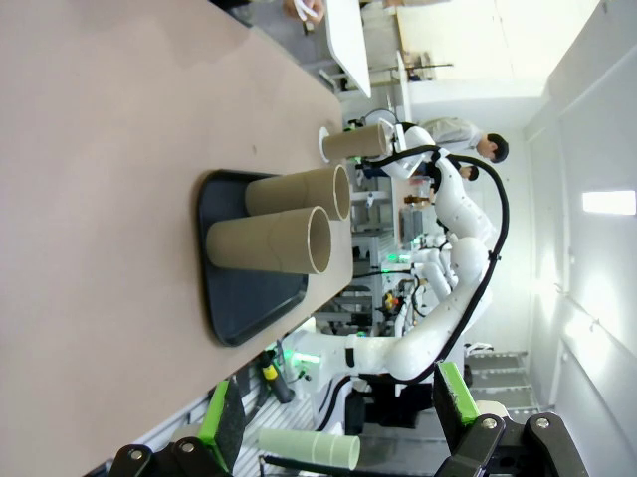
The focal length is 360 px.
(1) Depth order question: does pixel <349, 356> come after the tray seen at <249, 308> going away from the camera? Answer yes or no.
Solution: yes
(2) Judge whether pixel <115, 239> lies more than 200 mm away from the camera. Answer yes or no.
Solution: yes
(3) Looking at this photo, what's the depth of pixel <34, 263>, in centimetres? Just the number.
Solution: 24.3
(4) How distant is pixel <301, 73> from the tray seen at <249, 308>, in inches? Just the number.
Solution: 23.1
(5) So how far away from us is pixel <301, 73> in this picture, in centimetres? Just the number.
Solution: 80.4
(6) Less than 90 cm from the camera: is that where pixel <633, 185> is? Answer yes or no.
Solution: no
